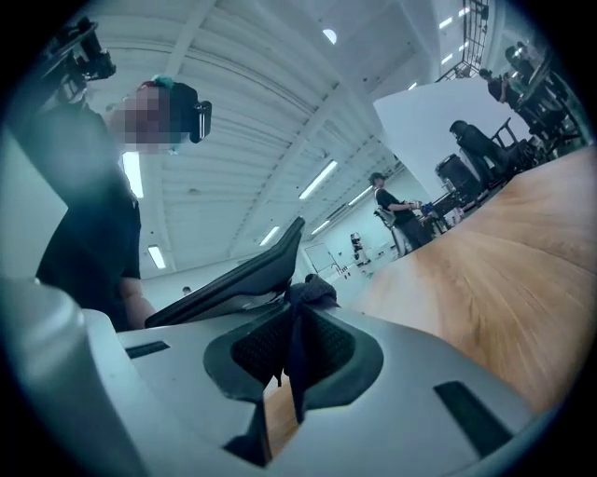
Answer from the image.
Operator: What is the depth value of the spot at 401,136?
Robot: Roughly 219.1 cm from the viewpoint.
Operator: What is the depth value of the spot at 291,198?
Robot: Roughly 383.5 cm from the viewpoint.
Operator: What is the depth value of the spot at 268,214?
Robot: Roughly 394.6 cm from the viewpoint.
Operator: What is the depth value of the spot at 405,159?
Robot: Roughly 223.7 cm from the viewpoint.
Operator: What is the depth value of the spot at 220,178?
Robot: Roughly 209.3 cm from the viewpoint.
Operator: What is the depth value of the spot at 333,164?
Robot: Roughly 262.4 cm from the viewpoint.
